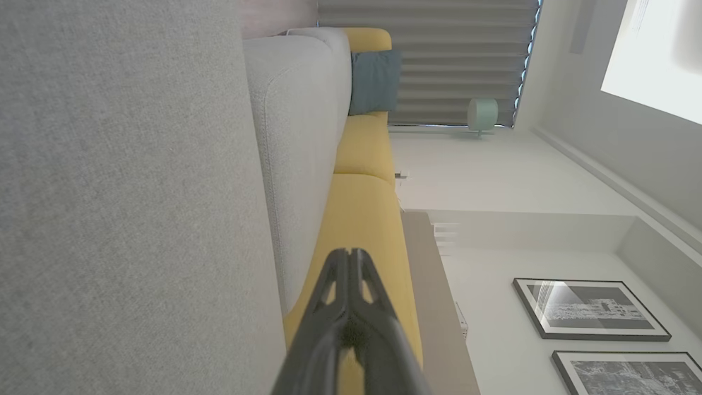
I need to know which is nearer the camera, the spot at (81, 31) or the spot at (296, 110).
The spot at (81, 31).
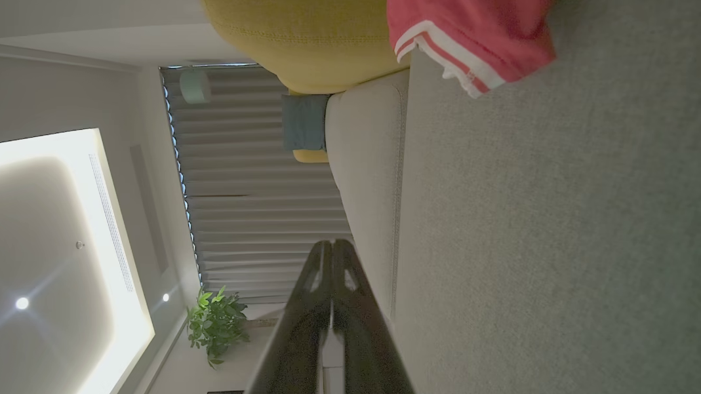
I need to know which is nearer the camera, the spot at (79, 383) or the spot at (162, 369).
The spot at (79, 383).
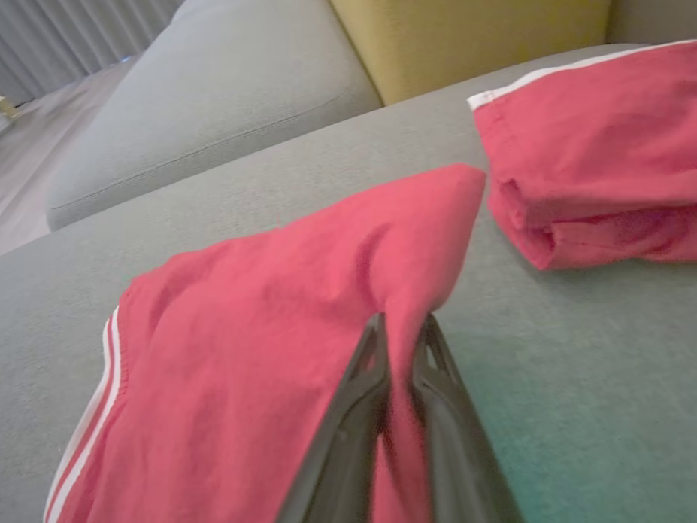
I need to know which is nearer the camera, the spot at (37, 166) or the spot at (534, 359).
The spot at (534, 359).
